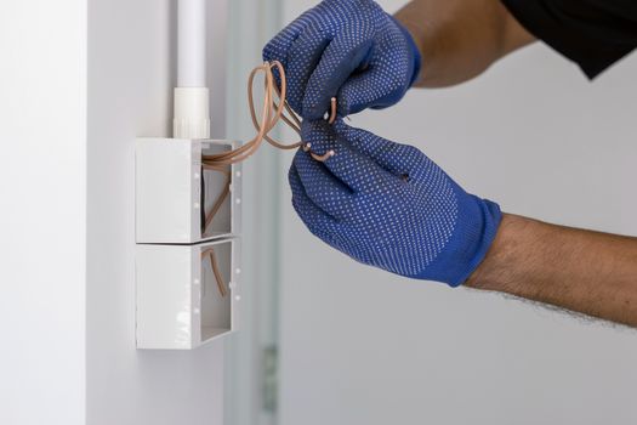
The range from the camera to the white wall box at pixel <186, 294> is 101.8 centimetres.
The range from the camera to the point at <17, 351> is 95.2 centimetres.
The range from the camera to the glove cuff at pixel <466, 242> is 114.2 centimetres.
The range from the camera to the blue glove at pixel <388, 204> is 108.0 centimetres.
The range from the camera to the socket mounting box at pixel <183, 191> is 100.8 centimetres.
The range from the camera to the point at <630, 265> is 123.5 centimetres.
